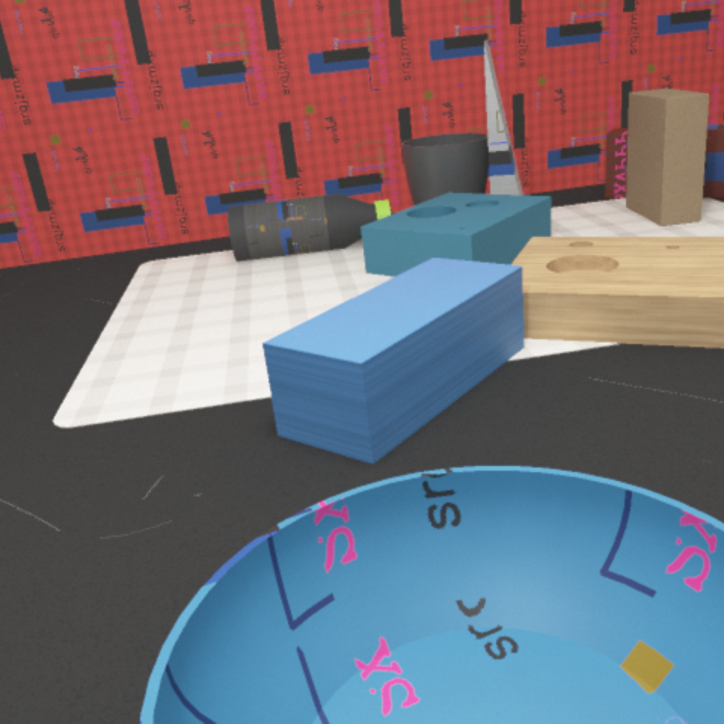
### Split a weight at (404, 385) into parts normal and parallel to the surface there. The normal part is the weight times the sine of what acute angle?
0°

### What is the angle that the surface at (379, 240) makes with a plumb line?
0°

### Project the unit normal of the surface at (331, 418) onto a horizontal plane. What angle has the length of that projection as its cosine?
0°

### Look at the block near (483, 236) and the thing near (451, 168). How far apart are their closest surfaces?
2 centimetres

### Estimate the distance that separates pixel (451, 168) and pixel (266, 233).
19 centimetres

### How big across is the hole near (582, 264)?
5 centimetres

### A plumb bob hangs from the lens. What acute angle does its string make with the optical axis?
67°

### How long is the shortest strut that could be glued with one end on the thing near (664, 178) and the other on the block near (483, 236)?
10 centimetres

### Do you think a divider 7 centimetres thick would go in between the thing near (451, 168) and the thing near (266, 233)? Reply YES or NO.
NO

